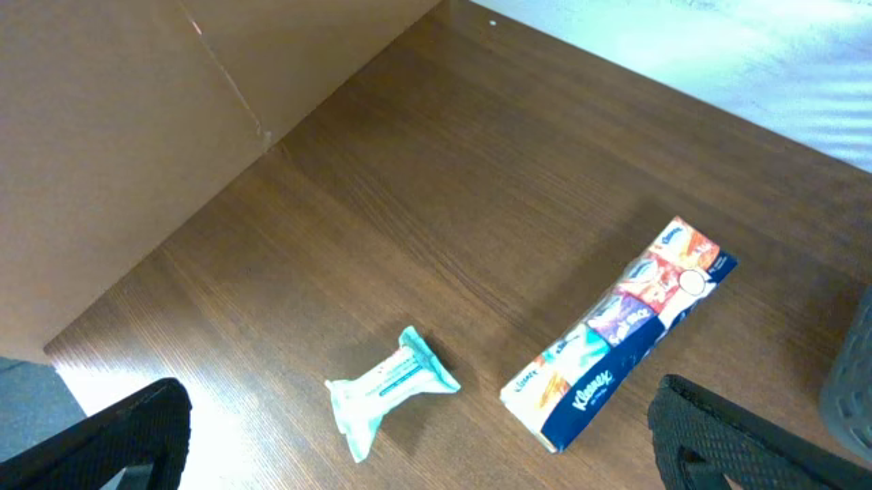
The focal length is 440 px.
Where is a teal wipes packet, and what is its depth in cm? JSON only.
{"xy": [393, 389], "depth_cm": 43.1}
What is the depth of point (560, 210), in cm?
55.3
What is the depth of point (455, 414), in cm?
46.0
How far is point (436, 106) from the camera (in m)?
0.655
